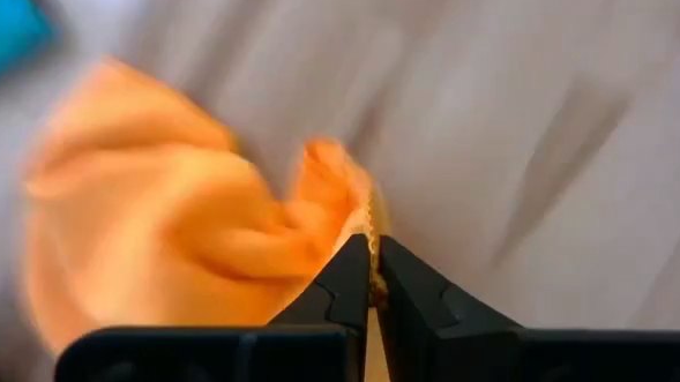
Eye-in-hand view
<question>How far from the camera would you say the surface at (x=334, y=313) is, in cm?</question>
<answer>6.2 cm.</answer>
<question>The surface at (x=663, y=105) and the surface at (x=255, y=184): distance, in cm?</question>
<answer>21.5 cm.</answer>
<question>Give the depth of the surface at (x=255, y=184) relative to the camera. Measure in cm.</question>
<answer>19.1 cm.</answer>
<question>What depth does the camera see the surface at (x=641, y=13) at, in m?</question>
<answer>0.195 m.</answer>
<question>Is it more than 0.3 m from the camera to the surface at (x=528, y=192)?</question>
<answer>No.</answer>
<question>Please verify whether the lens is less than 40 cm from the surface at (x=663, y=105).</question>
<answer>Yes.</answer>
